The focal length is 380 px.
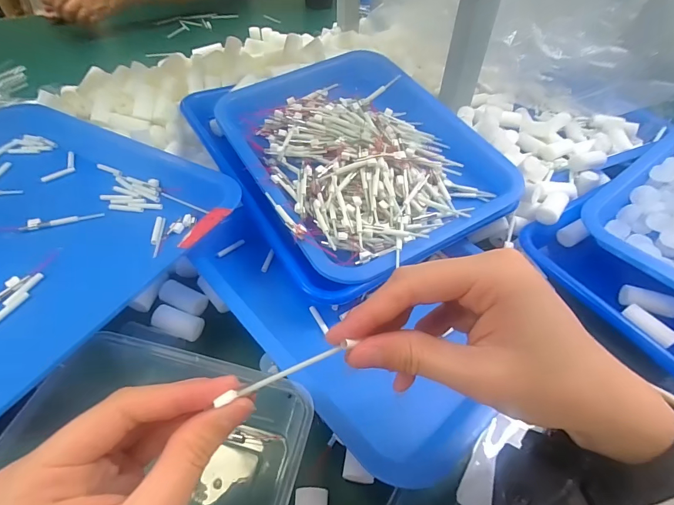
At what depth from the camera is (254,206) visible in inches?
13.62

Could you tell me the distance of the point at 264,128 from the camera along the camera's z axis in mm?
414

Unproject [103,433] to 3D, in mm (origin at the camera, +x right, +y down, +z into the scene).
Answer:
(-85, 66, 136)

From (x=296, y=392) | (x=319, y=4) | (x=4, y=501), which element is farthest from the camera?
(x=319, y=4)

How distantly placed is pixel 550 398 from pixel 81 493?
17.3cm

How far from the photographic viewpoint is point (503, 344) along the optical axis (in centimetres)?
15.1

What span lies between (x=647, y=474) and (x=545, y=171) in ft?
1.106

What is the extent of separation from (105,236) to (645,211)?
0.501 meters

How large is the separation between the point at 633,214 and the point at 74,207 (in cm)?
52.8

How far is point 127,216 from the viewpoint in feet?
1.099

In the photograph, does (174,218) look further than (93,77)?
No

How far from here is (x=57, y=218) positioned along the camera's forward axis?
33.0cm

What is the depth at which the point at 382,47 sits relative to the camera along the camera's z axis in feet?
1.965

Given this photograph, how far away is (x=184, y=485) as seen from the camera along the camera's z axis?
141 millimetres

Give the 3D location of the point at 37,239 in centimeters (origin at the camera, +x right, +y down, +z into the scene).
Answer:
(-24.9, -1.1, 31.2)

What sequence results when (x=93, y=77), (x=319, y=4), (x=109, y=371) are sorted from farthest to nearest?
1. (x=319, y=4)
2. (x=93, y=77)
3. (x=109, y=371)

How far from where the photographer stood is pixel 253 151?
0.383 m

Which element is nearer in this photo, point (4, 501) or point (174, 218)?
point (4, 501)

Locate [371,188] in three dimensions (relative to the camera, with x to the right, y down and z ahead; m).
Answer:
(0.031, -0.058, 0.341)

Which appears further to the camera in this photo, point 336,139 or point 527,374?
point 336,139

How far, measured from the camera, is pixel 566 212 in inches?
15.31

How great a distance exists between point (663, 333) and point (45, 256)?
50.5 centimetres

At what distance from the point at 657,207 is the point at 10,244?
0.583 meters
